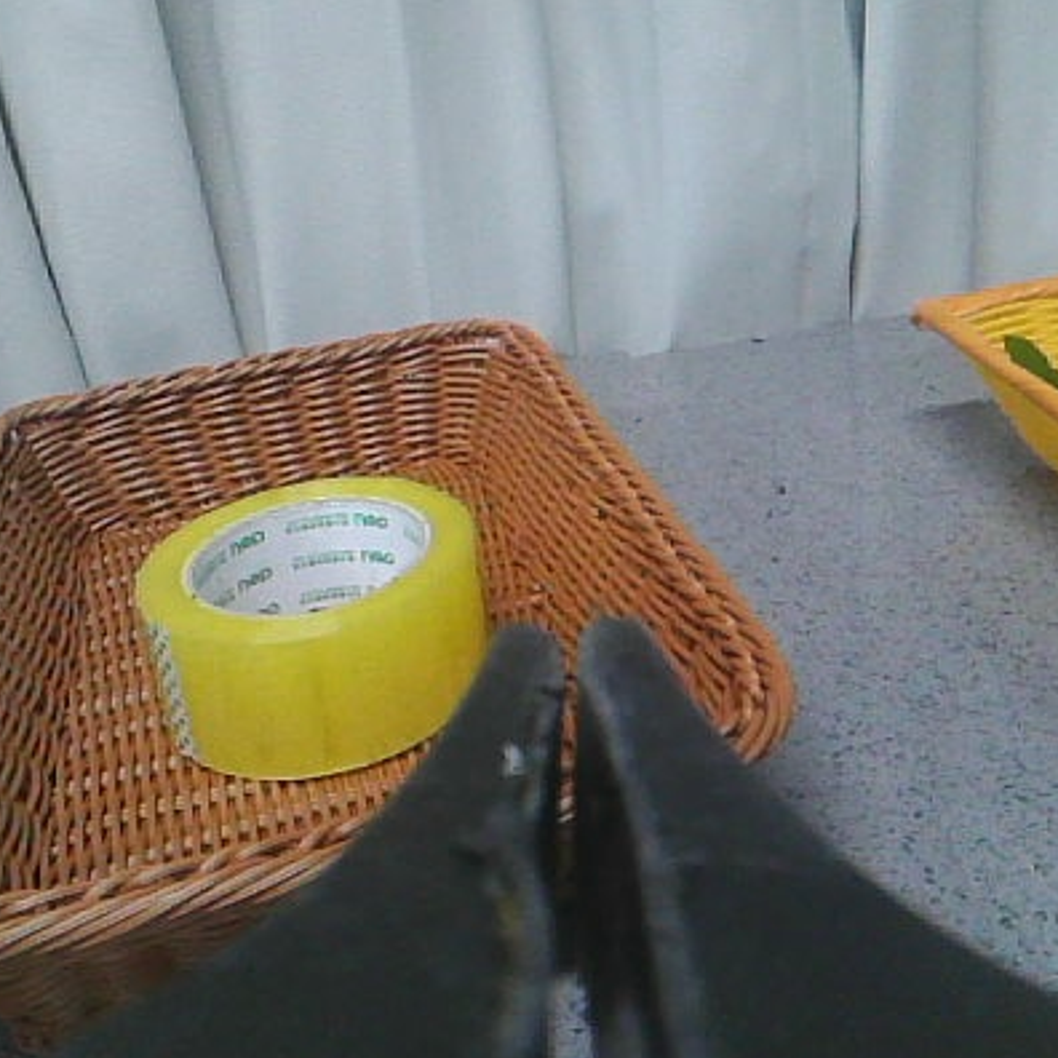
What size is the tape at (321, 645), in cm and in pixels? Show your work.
Real size ≈ 10.2 cm
Opposite edges: (159, 667), (480, 587)
Size in pixels = √((480 - 159)² + (667 - 587)²) = 331 px
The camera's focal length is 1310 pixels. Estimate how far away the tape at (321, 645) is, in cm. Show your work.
Distance = focal length × real size / size in pixels = 1310 × 10.2 / 331 = 40.4 cm
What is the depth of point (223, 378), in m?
0.586
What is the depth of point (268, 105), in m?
0.657
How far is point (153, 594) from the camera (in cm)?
41.8
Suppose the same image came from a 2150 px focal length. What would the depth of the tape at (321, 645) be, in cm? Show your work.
Distance = focal length × real size / size in pixels = 2150 × 10.2 / 331 = 66.3 cm
